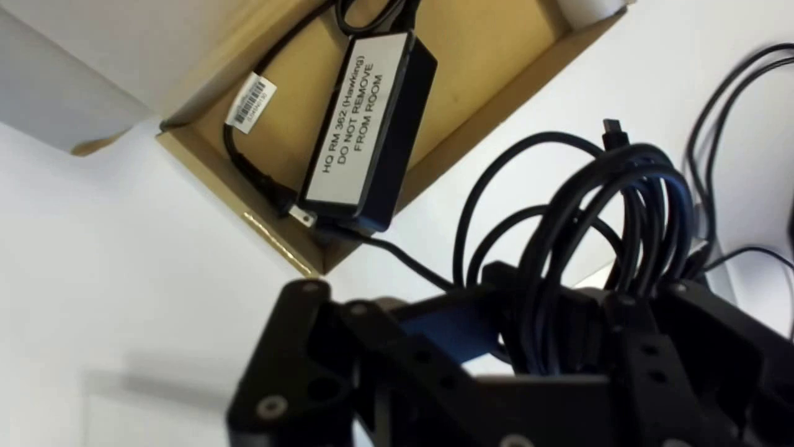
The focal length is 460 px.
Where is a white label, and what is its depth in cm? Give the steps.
Position in the image: (257, 90)
Edge pixels: (234, 126), (265, 78)
Size in pixels = √((265 − 234)² + (126 − 78)²) = 57 px
Real size ≈ 3.9 cm
Distance from the camera = focal length × real size ÷ size in pixels = 460 × 3.9 ÷ 57 = 31.5 cm
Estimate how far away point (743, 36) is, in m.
0.398
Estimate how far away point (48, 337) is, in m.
0.304
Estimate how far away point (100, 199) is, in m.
0.285
